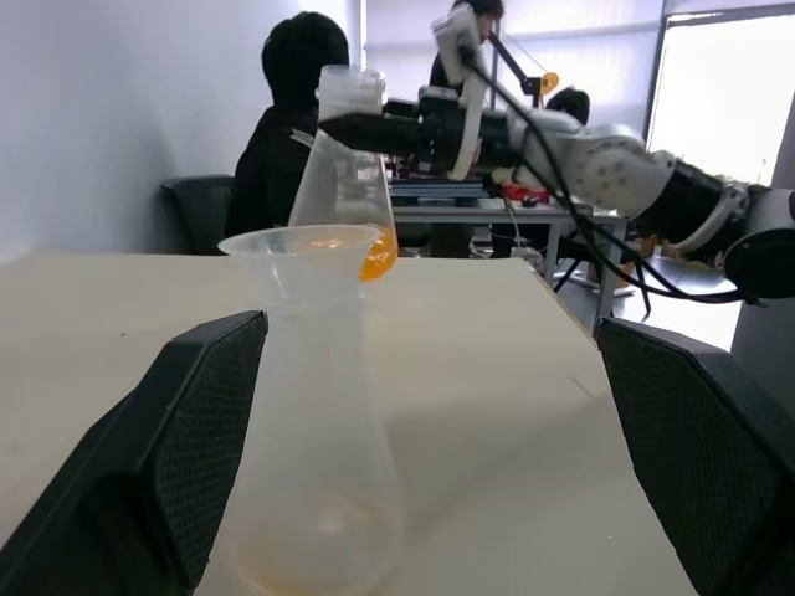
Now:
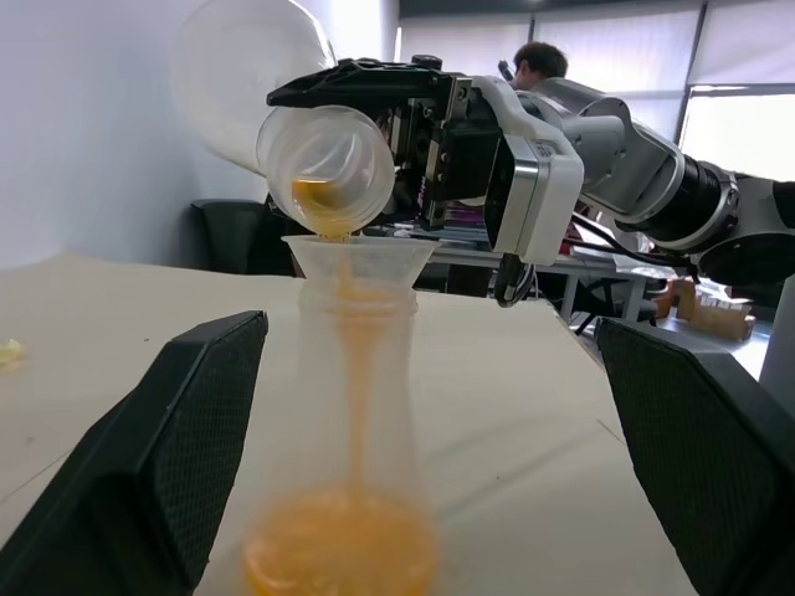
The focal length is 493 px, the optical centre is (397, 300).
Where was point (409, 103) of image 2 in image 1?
moved
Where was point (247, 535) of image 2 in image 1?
[232, 535]
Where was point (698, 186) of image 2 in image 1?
moved
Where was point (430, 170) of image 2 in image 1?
moved
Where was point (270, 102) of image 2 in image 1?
moved
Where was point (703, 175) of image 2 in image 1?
moved
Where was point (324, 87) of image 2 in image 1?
moved
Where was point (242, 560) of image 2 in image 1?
[228, 561]
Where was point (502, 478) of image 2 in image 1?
[482, 452]
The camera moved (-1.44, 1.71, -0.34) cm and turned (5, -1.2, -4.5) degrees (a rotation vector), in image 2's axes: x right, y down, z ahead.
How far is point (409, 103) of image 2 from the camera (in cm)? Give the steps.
Match in image 1: it moved, so can't triangulate
Depth by eye: about 20.2 cm
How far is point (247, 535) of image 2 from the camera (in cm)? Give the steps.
Match in image 1: (232, 535)
Lens distortion: small
With the camera's turn undone = (232, 535) rotated by (-5, 1.2, 4.5) degrees = (216, 574)
Shift in y = 574 - 535 = 39 px
Pixels from centre = 574 - 300 = 274 px
Depth = (focal length * move down - pixels from centre * move ahead) / shift = (493 * 1.71 - 274 * (-0.34)) / 39 = (843.03 - (-93.16)) / 39 = 936.19 / 39 = 24.0 cm
